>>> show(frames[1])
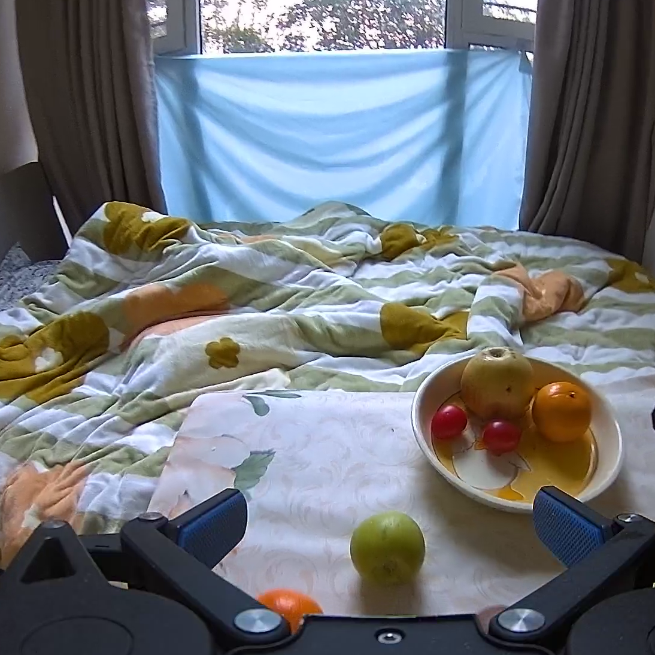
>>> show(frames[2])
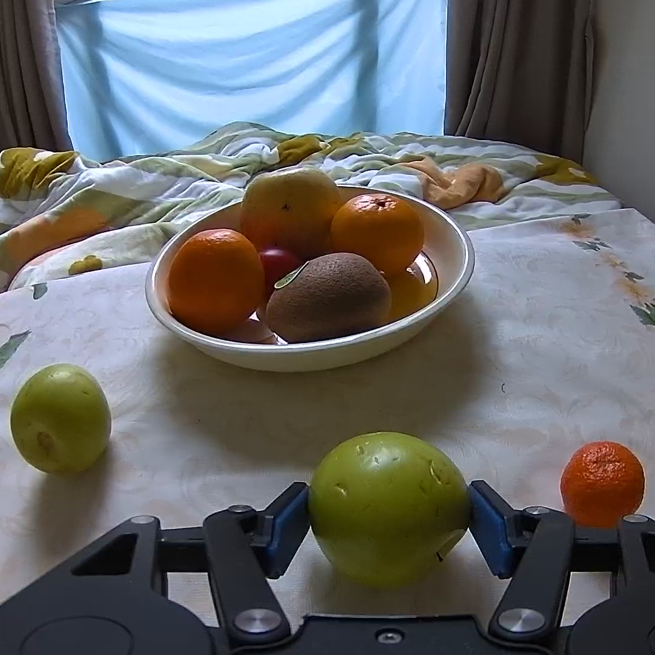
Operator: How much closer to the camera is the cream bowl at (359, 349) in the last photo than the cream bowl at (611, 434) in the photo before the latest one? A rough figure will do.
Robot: 18 centimetres
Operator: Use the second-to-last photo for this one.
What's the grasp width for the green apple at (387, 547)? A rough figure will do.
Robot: 5 centimetres
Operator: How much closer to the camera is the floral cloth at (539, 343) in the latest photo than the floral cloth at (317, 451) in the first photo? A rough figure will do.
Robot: 15 centimetres
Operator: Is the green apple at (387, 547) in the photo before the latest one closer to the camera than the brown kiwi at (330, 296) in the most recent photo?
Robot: nope
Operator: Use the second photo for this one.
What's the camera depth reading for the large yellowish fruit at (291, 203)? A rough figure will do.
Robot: 25 centimetres
